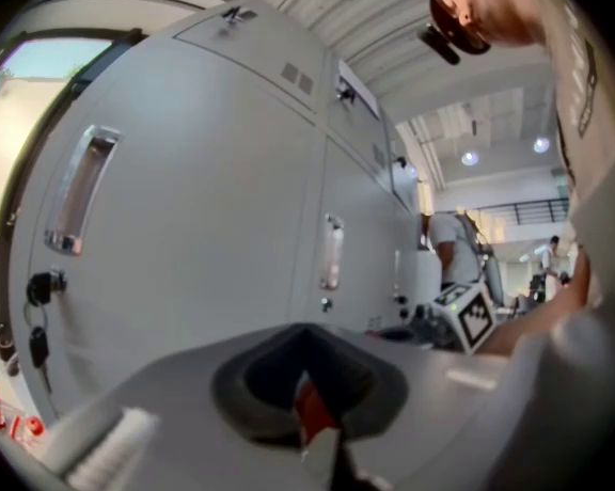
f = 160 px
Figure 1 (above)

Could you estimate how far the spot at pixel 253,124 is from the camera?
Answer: about 16.2 cm
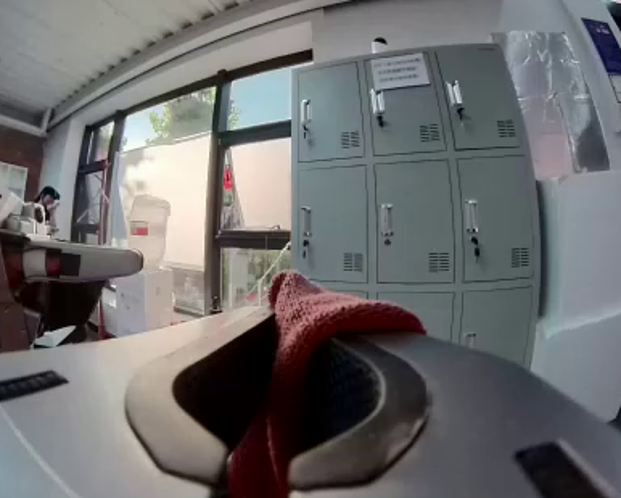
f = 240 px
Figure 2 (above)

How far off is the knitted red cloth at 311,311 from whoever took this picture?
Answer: about 9.9 cm
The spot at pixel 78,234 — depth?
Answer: about 265.1 cm
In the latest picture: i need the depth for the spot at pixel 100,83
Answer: about 180.9 cm
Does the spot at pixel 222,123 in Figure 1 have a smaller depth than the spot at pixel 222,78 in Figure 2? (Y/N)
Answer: Y
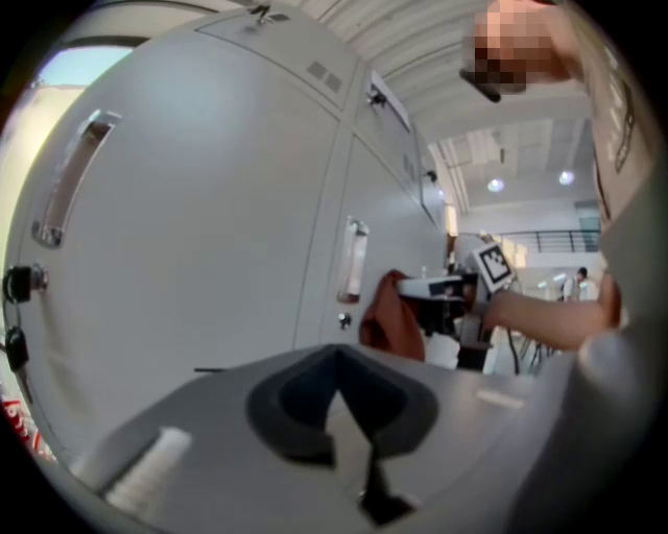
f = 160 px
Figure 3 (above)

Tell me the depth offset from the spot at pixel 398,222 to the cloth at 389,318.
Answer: about -9.9 cm
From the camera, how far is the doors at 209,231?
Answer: about 9.6 cm
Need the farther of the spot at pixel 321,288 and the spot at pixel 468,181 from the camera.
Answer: the spot at pixel 468,181
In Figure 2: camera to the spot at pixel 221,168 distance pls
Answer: about 187.7 cm
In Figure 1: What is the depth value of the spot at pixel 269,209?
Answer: about 17.4 cm
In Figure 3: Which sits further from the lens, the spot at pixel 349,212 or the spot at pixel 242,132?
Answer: the spot at pixel 349,212
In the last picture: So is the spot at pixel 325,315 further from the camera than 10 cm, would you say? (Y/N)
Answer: Y
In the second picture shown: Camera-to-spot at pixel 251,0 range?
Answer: about 122.2 cm
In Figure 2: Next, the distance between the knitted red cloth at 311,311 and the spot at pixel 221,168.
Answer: about 205.0 cm
